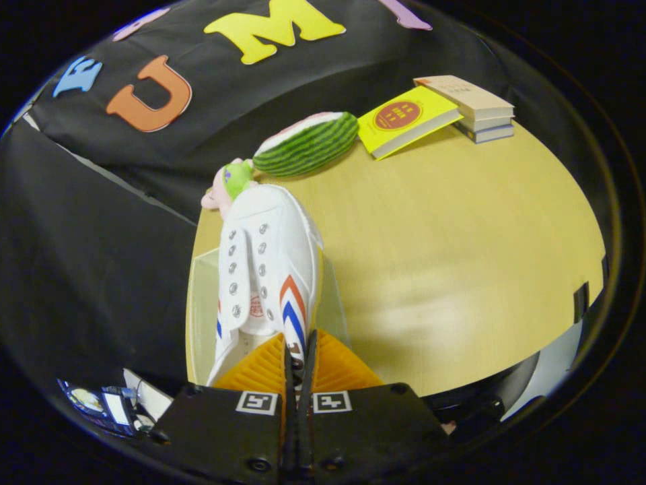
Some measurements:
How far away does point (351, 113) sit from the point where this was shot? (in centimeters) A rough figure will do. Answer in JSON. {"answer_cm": 63}
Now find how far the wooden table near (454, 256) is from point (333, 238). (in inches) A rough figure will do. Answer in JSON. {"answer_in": 10}
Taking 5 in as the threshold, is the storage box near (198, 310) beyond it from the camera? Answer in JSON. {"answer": true}
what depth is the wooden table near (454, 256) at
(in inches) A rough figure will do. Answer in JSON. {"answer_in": 13}
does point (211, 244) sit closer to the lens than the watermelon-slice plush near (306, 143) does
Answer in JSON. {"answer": false}
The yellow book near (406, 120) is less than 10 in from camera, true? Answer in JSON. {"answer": false}
